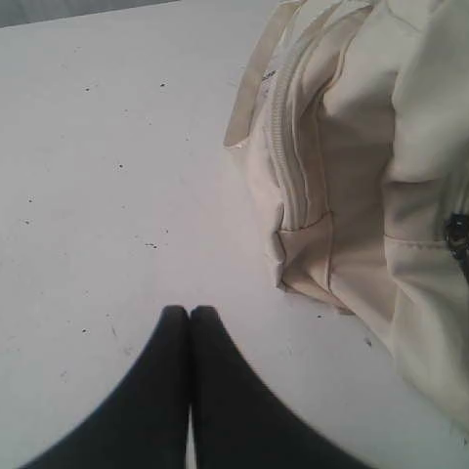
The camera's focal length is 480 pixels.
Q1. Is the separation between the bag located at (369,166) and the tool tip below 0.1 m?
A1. nope

